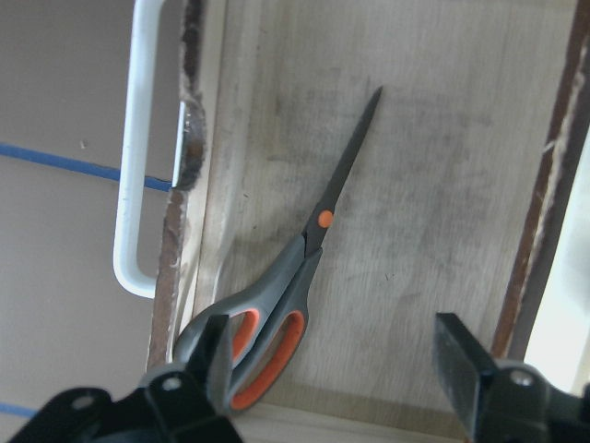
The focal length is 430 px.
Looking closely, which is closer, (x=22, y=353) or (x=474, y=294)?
(x=474, y=294)

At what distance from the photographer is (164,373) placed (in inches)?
4.06

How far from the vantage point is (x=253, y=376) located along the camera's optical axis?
0.242 m

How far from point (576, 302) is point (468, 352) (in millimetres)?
60

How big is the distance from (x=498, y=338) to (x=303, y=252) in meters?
0.104

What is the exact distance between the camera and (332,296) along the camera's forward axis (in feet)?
0.837

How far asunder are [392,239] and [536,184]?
0.303 ft

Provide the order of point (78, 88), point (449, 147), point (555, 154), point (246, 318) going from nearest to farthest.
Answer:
point (555, 154), point (246, 318), point (449, 147), point (78, 88)

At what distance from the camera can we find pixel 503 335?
0.575ft

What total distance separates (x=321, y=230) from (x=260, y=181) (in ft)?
0.150

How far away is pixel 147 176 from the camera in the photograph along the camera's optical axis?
1.198ft

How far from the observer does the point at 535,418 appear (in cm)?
8.7

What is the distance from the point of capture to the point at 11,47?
34.9 centimetres

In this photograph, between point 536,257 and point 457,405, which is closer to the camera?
point 457,405

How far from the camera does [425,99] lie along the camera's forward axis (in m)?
0.239

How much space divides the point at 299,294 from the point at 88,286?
23.3 cm

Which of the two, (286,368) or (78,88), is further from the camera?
(78,88)

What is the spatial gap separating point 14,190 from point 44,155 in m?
0.041

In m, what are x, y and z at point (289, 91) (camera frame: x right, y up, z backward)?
(-0.007, 0.073, -0.243)

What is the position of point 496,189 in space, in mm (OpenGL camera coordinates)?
(109, 17, -242)

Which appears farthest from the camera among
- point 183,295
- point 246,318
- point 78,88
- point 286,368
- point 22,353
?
point 22,353

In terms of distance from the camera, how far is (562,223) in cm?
16.1

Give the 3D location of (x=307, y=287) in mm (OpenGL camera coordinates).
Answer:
(3, -38, -241)
